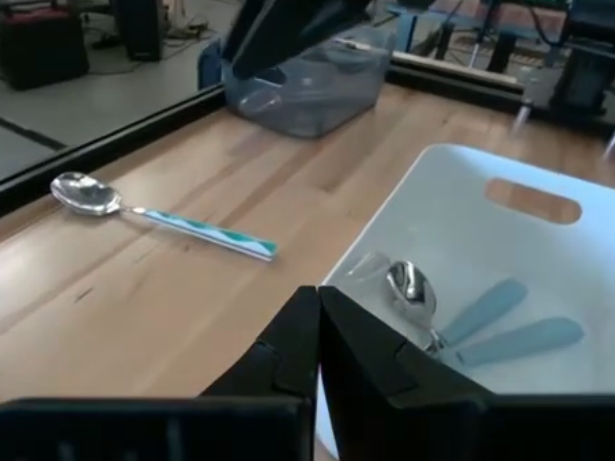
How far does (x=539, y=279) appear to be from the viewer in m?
0.300

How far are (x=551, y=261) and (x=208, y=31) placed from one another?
14.032ft

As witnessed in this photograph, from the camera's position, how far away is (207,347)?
24.0cm

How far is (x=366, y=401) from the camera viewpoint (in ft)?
0.221

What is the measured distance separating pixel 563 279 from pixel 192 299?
0.777 ft

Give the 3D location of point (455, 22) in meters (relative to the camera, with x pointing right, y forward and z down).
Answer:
(0.501, 1.532, -0.712)

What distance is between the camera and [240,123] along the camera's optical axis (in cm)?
47.9

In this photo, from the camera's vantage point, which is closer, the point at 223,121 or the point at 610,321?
the point at 610,321

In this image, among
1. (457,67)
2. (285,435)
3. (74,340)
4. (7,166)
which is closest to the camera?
(285,435)

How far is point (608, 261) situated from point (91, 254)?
32.4cm

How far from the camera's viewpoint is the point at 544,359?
25.6 cm

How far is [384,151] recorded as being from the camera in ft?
1.525

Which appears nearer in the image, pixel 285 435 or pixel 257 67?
pixel 285 435

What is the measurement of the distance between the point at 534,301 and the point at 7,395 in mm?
306

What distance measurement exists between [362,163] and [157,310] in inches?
10.11

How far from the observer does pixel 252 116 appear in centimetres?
47.7

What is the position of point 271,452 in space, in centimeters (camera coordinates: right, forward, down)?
(-0.3, 3.5, 1.8)

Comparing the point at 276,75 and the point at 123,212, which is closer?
the point at 123,212

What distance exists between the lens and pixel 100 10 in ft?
11.534

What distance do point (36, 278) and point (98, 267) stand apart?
0.037 meters

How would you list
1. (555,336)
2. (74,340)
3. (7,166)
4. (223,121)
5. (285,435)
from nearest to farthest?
(285,435) → (74,340) → (555,336) → (223,121) → (7,166)

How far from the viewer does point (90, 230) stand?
30.4 cm

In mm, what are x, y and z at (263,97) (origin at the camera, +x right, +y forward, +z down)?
(-47, 458, -139)
